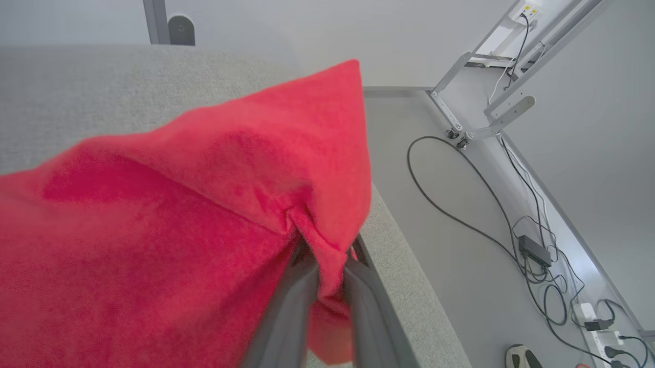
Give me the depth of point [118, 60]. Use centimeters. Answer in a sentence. From the viewpoint of this photo, point [118, 60] is 25.3 centimetres away.
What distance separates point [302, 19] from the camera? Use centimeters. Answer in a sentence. The distance from the camera to point [302, 19] is 50.3 centimetres.
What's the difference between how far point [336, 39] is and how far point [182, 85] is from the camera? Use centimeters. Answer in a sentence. The distance from the camera to point [336, 39] minus the distance to point [182, 85] comes out to 31.7 centimetres.
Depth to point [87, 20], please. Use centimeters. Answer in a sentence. The distance between the camera and point [87, 20] comes out to 33.6 centimetres.
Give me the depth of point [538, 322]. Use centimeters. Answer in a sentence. Measured from the camera, point [538, 322] is 51.5 centimetres away.
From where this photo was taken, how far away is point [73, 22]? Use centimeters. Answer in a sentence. The distance from the camera to point [73, 22] is 33.0 centimetres.
